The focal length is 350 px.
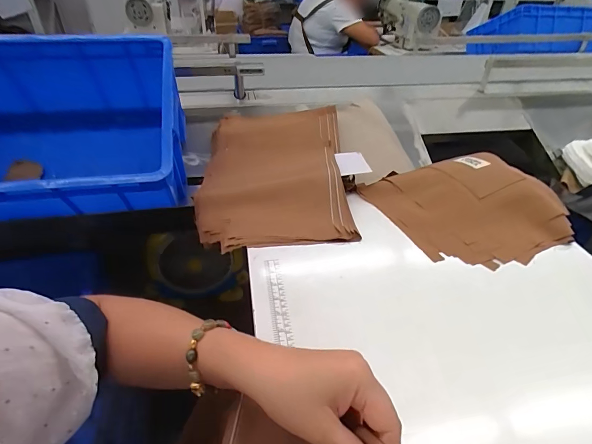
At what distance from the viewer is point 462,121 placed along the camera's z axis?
1.04 m

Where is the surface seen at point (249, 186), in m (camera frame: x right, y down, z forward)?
(-0.087, -0.065, 0.649)

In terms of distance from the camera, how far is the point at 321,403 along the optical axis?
0.25m

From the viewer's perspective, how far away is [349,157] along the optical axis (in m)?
0.79

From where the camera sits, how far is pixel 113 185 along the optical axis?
57.0 cm

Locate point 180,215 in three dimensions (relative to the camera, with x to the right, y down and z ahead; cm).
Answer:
(-21.3, -1.3, 64.2)

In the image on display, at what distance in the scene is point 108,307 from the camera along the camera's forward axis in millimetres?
356

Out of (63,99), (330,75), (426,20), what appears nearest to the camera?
(63,99)

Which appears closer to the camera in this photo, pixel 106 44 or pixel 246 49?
pixel 106 44

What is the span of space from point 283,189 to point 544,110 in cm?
89.2

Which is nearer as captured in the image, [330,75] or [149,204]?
[149,204]

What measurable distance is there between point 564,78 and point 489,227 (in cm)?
85.3

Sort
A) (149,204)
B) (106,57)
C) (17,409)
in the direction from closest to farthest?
(17,409) < (149,204) < (106,57)

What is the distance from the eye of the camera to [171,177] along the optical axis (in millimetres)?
593

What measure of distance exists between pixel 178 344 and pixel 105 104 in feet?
2.29

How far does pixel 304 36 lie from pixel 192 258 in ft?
5.46

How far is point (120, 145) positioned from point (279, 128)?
382mm

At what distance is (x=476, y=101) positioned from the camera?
3.376 feet

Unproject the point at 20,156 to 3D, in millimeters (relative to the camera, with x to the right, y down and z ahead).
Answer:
(-608, -144, 770)

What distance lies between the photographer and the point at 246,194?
63.6cm

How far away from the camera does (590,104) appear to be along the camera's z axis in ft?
3.40

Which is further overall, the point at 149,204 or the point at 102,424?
the point at 102,424

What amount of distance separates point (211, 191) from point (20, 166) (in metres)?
0.43
